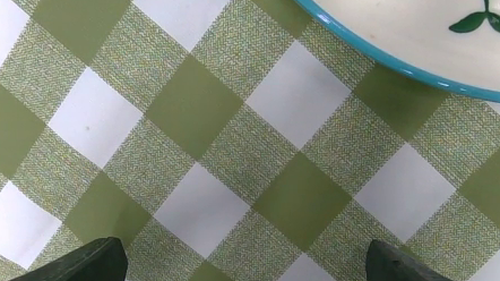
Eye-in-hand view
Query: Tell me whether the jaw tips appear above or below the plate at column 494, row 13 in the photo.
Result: below
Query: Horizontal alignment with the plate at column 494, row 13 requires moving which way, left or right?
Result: right
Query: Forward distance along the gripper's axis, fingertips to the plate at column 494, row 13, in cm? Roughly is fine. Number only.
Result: 4
